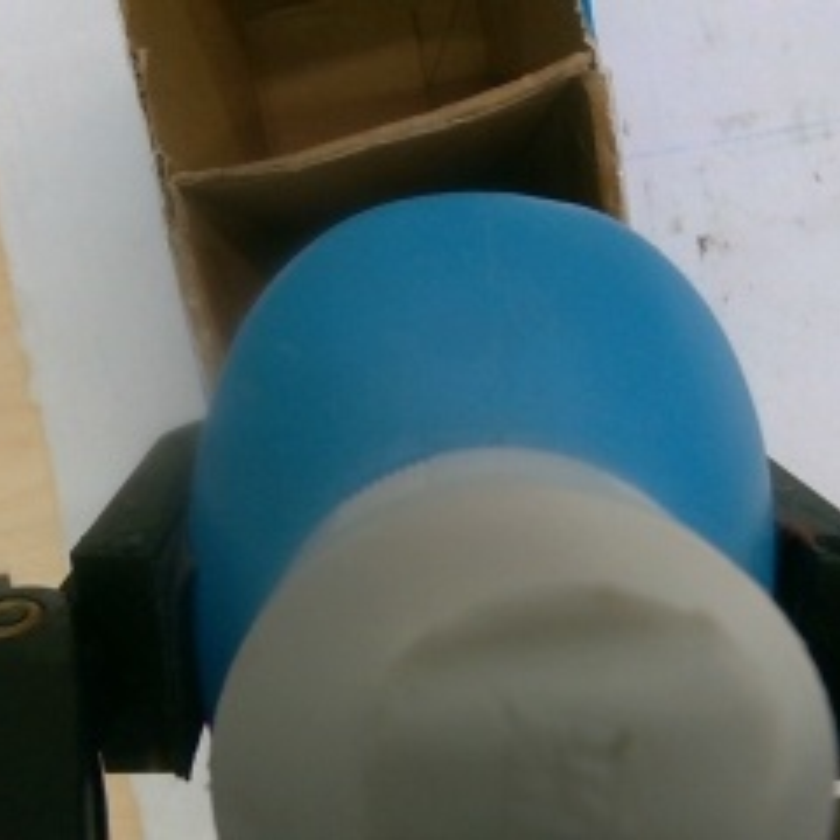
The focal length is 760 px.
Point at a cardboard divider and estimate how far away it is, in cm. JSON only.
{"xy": [383, 148], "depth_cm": 17.2}
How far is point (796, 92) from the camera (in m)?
0.310
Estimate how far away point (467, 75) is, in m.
0.314
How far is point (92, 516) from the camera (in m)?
0.366
